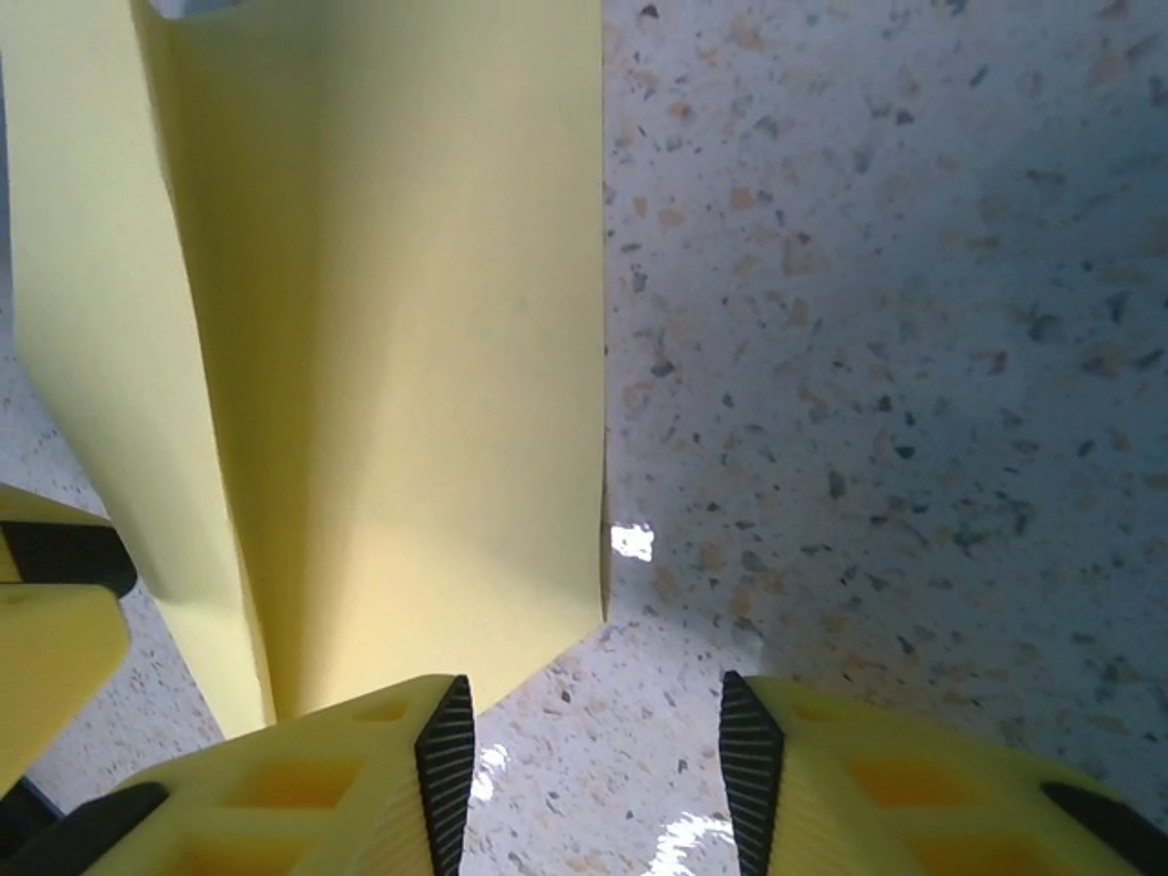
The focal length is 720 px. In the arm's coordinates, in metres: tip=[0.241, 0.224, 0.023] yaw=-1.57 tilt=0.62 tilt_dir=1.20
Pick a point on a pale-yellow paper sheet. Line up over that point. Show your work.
Pale-yellow paper sheet: at (311, 227)
Spot straight below the gripper: (658, 654)
Error right in the picture ≈ -0.069 m
Error up in the picture ≈ 0.063 m
Picture right, in the arm's axes = (cos(yaw), sin(yaw)) = (cos(-1.57), sin(-1.57)) = (0.001, -1.000)
Picture up, in the arm's axes = (-sin(yaw), cos(yaw)) = (1.000, 0.001)
Move = error right * picture right + error up * picture up = -0.069 * (0.001, -1.000) + 0.063 * (1.000, 0.001) = (0.063, 0.069) m
Goal = tip + move = (0.241, 0.224) + (0.063, 0.069) = (0.304, 0.293) m
Length of the move = sqrt(0.063^2 + 0.069^2) = 0.093 m
Lined up before the move (within 0.02 m)? 0.093 >= 0.02, so no
